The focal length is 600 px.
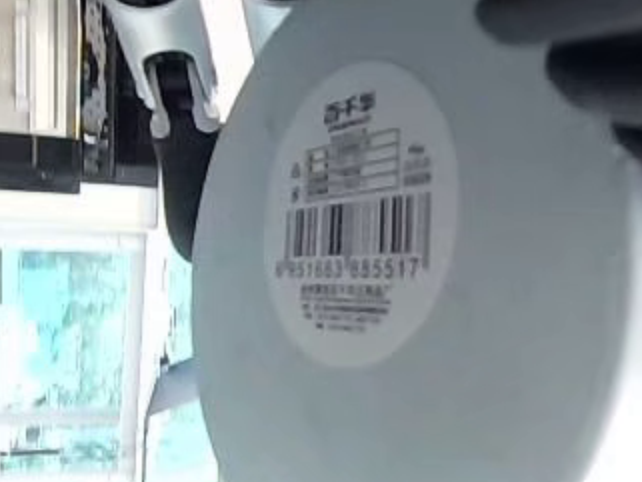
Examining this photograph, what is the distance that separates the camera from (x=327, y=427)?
0.087 m

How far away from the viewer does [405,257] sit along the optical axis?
0.253 ft

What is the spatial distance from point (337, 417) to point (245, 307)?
0.025 metres

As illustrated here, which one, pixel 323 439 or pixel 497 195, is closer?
pixel 497 195

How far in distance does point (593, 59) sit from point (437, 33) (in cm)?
2.2

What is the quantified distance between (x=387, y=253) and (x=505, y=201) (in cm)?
1.9

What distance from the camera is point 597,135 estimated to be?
0.186ft

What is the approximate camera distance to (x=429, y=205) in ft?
0.243

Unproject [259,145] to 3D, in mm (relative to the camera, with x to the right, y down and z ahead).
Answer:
(-9, -16, 99)

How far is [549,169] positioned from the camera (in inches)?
2.41

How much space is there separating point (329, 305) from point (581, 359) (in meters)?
0.038

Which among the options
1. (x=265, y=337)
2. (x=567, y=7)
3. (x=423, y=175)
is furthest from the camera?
(x=265, y=337)

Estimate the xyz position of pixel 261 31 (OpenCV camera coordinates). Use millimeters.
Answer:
(-11, -41, 118)

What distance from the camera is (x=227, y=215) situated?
0.348 feet

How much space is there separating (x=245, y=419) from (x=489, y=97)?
63 mm

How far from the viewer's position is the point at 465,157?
70 millimetres

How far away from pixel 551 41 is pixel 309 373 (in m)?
0.056

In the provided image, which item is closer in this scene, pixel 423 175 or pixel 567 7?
pixel 567 7

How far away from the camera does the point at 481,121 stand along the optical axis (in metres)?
0.068

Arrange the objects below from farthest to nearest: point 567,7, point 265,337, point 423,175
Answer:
1. point 265,337
2. point 423,175
3. point 567,7

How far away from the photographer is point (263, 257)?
98 mm

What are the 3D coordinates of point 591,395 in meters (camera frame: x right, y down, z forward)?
(0.027, 0.015, 0.058)
